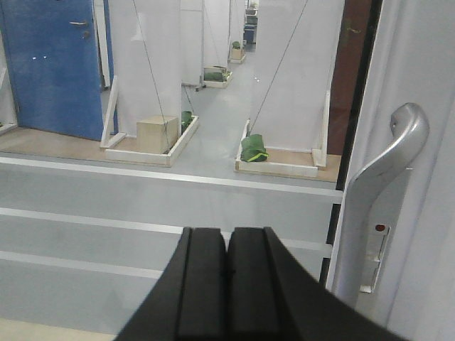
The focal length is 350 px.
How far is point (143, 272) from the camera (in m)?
0.426
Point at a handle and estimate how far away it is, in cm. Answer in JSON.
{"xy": [409, 127], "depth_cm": 29.1}
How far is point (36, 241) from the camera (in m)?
0.431
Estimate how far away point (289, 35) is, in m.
0.357
